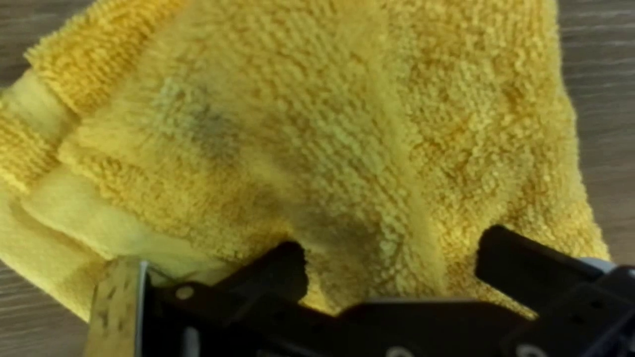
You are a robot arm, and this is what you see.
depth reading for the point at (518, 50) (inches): 4.4
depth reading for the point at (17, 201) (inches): 4.4
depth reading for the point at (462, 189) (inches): 5.0
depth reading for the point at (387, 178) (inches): 4.4
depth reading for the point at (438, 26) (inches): 4.3
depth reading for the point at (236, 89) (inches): 4.0
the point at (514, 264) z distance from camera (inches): 4.8
